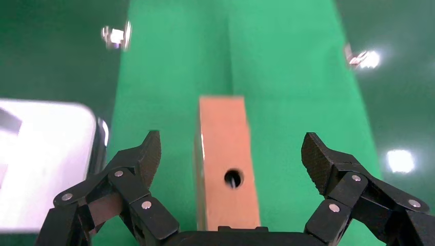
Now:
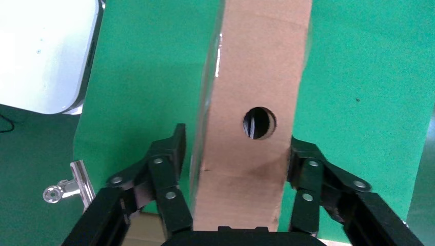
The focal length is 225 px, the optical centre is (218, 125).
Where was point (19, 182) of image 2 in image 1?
out of view
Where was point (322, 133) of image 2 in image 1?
[304, 184]
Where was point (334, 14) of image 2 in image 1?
[281, 95]
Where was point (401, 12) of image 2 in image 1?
[326, 84]
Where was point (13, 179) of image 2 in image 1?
out of view
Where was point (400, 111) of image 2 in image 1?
[357, 151]
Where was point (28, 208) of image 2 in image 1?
out of view
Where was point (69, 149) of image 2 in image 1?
out of view
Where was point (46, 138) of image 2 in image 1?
out of view
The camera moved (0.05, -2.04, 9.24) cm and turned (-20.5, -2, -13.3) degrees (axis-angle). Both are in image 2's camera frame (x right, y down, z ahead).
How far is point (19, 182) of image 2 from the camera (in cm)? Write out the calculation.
Match in image 1: out of view, so can't triangulate
Depth ≈ 38.9 cm
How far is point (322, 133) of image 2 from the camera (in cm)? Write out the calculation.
Match in image 1: (304, 184)
Lens distortion: small
Corrected for the turn = (304, 184) rotated by (20.5, 2, 13.3) degrees = (303, 122)
Shift in x = 303 − 322 = -19 px
Pixels from centre = 303 − 218 = 85 px
Depth = (focal length × move right − pixels from centre × move ahead) ÷ shift = (225 × 0.05 − 85 × 9.24) ÷ (-19) = (11.25 − 785.4) ÷ (-19) = -774.15 ÷ (-19) = 40.7 cm
